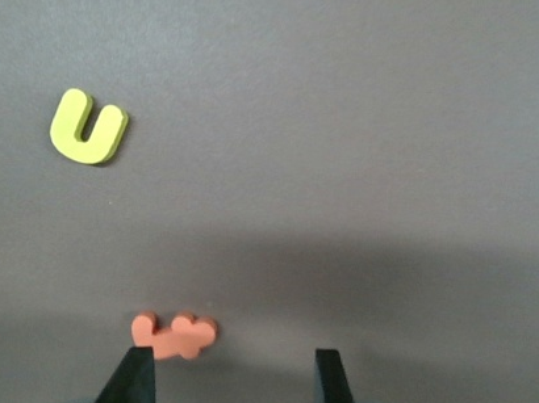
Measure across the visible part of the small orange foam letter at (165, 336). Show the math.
True size ≈ 3.2 cm
Opposite edges: (131, 335), (215, 338)
Size in the image = √((215 − 131)² + (338 − 335)²) = 84 px
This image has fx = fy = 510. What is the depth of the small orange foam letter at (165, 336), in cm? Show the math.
Distance from the camera = focal length × true size ÷ size in the image = 510 × 3.2 ÷ 84 = 19.4 cm
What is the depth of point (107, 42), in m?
0.19
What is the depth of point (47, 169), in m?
0.20
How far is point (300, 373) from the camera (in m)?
0.20
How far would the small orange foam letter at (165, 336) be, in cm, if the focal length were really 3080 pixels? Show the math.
Distance from the camera = focal length × true size ÷ size in the image = 3080 × 3.2 ÷ 84 = 117.3 cm
